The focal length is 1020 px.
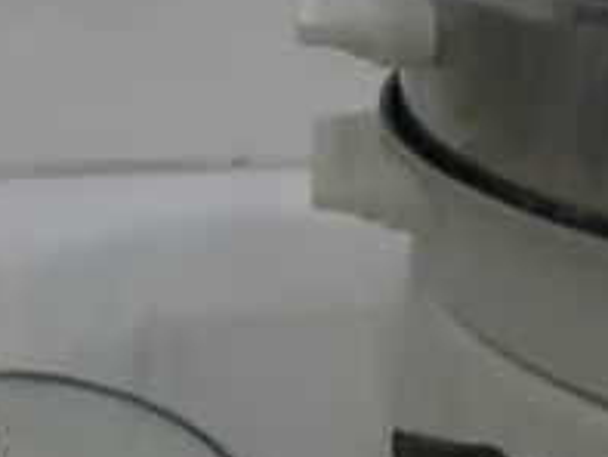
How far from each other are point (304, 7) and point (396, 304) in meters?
0.238

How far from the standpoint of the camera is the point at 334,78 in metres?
0.712

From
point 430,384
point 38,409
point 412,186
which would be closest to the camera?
point 412,186

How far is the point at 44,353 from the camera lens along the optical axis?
50.6 cm

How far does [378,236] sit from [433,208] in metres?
0.283

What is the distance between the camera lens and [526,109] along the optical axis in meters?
0.303

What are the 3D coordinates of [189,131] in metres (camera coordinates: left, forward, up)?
(0.084, 0.719, 0.069)

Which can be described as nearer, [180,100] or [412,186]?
[412,186]

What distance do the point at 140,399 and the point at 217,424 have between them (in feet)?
0.120

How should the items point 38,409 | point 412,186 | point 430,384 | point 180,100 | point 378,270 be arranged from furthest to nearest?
1. point 180,100
2. point 378,270
3. point 38,409
4. point 430,384
5. point 412,186

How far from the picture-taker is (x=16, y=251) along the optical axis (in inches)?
23.91

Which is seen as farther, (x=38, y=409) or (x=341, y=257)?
(x=341, y=257)

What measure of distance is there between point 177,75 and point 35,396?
12.05 inches

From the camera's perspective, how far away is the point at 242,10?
2.254ft

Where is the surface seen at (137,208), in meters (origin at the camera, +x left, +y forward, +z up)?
(0.113, 0.667, 0.013)

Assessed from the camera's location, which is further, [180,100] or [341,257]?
[180,100]

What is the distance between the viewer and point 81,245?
2.027 ft

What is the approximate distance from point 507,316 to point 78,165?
452 mm

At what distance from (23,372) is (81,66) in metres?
0.284

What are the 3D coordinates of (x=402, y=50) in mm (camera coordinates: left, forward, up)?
(-31, 341, 58)

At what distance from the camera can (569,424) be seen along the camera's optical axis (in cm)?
32.8

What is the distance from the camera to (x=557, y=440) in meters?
0.333

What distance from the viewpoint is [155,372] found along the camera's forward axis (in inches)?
19.46
